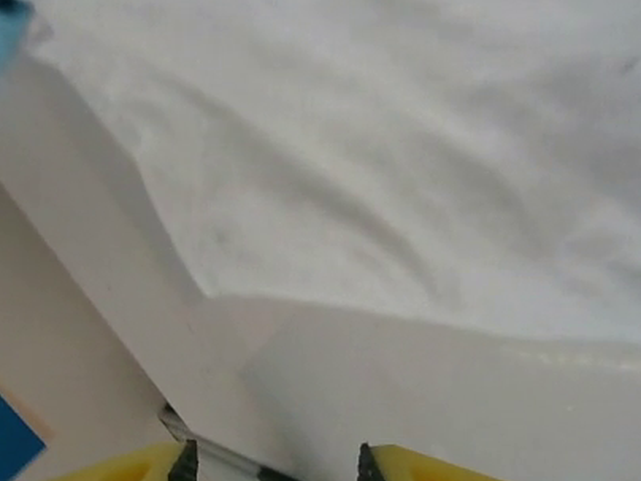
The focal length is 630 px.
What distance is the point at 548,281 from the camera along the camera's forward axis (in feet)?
0.796

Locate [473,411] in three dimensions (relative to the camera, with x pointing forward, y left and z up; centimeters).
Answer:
(33.4, -8.0, -9.0)

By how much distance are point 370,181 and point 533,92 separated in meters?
0.084

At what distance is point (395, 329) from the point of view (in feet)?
1.083

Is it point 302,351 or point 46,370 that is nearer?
point 302,351

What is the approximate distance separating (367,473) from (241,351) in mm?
413

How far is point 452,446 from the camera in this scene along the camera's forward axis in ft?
1.222

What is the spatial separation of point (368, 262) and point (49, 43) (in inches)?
9.22

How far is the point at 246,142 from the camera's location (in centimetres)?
30.2

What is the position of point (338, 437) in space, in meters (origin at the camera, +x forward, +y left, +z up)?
(0.474, -0.013, -0.149)

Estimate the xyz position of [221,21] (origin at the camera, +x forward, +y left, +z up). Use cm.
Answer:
(26.2, 4.2, 9.3)

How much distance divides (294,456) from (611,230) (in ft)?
1.399

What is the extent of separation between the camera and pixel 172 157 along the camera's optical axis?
35.2cm

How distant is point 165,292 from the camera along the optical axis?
511 millimetres

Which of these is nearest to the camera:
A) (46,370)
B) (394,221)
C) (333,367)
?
(394,221)

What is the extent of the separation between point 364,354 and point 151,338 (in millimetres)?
323

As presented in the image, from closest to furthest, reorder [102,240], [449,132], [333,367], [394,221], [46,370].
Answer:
[449,132]
[394,221]
[333,367]
[102,240]
[46,370]

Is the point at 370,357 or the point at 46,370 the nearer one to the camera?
the point at 370,357

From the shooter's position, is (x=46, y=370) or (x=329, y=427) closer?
(x=329, y=427)

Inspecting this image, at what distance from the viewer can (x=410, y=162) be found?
24.7 centimetres

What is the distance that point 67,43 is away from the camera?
0.348 m

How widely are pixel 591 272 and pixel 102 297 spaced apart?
0.531m

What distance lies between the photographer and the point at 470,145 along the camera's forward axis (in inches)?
8.86
